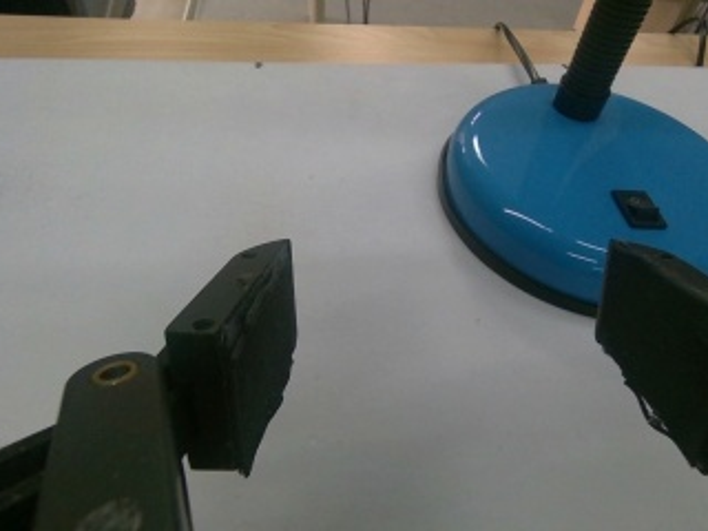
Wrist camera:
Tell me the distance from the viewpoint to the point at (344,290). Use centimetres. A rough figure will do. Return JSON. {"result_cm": 18}
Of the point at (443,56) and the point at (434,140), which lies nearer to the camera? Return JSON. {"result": "point at (434,140)"}
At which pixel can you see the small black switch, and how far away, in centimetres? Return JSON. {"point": [638, 206], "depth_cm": 18}
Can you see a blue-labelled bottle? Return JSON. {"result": false}
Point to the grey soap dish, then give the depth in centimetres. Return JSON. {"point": null, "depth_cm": null}
